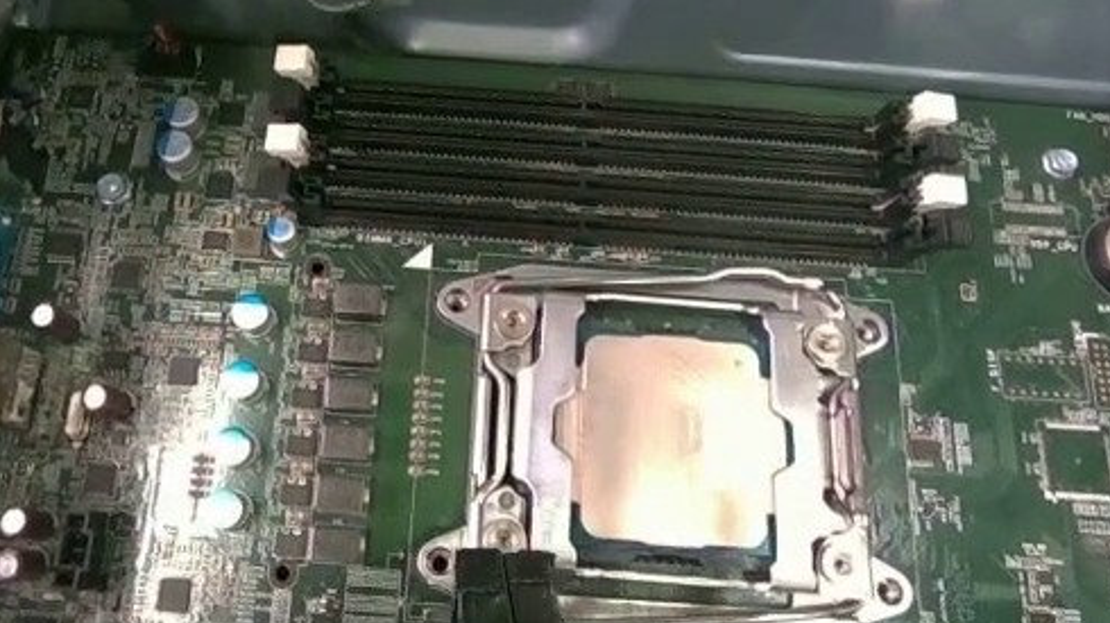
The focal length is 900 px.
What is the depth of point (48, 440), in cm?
19.1
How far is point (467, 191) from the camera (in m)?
0.21
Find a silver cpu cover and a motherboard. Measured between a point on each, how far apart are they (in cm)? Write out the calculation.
Silver cpu cover: pixel (669, 445), depth ≈ 18.7 cm
Motherboard: pixel (805, 361), depth ≈ 19.5 cm
Offset in the image plane ≈ 3.6 cm
Depth offset = 19.5 − 18.7 = 0.8 cm
Straight-line distance = √(offset in the image plane² + depth offset²) = √(3.6² + 0.8²) = 3.7 cm
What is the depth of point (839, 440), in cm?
19.0
